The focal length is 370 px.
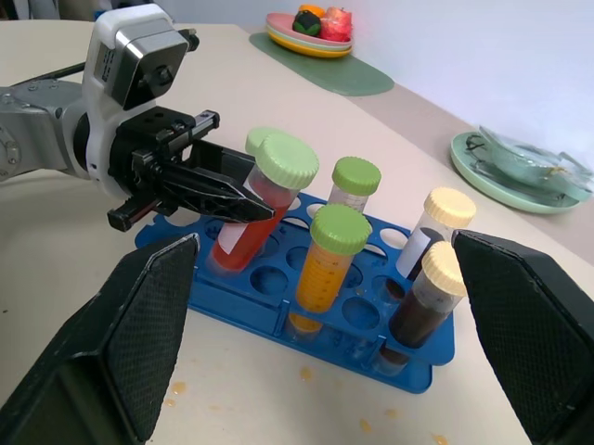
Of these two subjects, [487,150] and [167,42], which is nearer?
[167,42]

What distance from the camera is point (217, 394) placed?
0.788 feet

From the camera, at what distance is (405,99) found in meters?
0.72

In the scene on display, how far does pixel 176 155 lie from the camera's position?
232 millimetres

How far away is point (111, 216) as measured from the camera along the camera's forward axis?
0.671ft

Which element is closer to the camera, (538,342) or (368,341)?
(538,342)

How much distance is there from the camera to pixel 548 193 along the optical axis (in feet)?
1.66

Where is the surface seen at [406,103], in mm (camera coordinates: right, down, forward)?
(220, -231, 709)

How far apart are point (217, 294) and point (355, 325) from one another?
0.323 ft

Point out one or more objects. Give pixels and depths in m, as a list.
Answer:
- red tube (244,232): 0.230 m
- dark brown tube (420,305): 0.226 m
- yellow-orange tube (323,273): 0.226 m

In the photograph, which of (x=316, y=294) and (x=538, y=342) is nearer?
(x=538, y=342)

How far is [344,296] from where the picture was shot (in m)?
0.27

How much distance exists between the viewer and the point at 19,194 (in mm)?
325

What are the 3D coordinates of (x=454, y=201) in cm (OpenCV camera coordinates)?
(11.6, -1.5, 26.2)

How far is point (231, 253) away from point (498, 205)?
0.41 m

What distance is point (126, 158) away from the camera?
0.715ft

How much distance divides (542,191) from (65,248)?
58.0cm

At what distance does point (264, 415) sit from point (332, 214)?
13.8 cm
